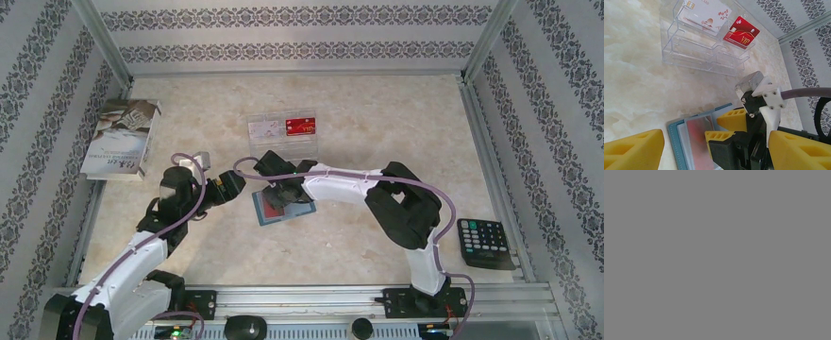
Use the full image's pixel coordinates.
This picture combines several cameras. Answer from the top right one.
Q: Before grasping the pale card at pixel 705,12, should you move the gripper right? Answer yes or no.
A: No
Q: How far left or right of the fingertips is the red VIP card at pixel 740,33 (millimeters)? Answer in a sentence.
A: In the left-right direction, the red VIP card at pixel 740,33 is displaced from the claw by 52 mm to the right.
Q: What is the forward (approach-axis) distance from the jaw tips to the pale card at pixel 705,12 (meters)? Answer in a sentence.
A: Along the gripper's pointing direction, the pale card at pixel 705,12 lies ahead of the fingertips by 0.19 m.
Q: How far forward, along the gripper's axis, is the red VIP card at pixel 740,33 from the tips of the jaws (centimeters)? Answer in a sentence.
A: To be level with the red VIP card at pixel 740,33, the gripper must still advance 25 cm.
